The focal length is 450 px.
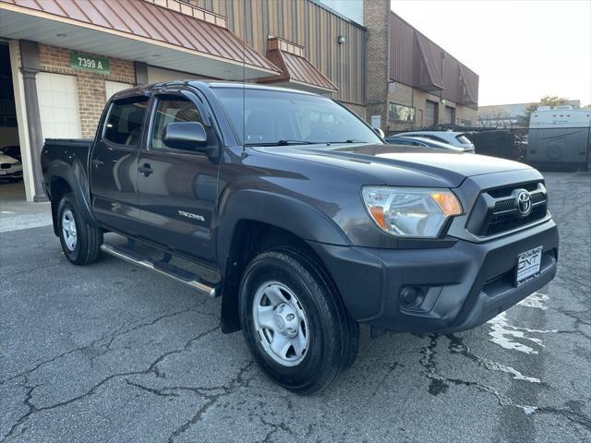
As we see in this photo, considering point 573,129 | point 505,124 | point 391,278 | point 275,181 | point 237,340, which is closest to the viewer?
point 391,278

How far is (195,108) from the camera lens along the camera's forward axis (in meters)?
3.43

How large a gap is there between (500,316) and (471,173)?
191cm

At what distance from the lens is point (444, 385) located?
9.08 ft

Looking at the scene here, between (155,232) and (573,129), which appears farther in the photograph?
(573,129)

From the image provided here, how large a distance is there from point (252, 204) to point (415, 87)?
88.7ft

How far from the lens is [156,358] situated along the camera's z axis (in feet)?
10.2

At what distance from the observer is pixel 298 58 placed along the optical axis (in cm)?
1706

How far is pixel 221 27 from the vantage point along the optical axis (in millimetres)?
12961

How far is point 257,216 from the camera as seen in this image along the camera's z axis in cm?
269

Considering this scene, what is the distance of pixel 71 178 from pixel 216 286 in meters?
2.69

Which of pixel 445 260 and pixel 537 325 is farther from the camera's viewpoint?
pixel 537 325

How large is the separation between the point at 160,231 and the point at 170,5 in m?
9.67

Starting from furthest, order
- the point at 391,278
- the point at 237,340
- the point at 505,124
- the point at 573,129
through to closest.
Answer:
the point at 505,124 → the point at 573,129 → the point at 237,340 → the point at 391,278

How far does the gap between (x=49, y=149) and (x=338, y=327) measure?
4506mm

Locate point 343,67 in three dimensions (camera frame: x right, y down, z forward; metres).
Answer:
(2.32, -7.36, 21.77)

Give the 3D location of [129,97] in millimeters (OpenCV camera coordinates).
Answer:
(-1554, -1165, 4262)

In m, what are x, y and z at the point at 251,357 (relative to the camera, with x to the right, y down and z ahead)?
(-0.30, 0.93, 3.10)

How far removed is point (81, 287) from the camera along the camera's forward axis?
453 centimetres

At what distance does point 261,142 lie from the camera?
3234 mm

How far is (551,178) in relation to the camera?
51.9 ft

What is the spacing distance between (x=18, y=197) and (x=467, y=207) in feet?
39.8

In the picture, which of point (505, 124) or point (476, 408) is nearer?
point (476, 408)
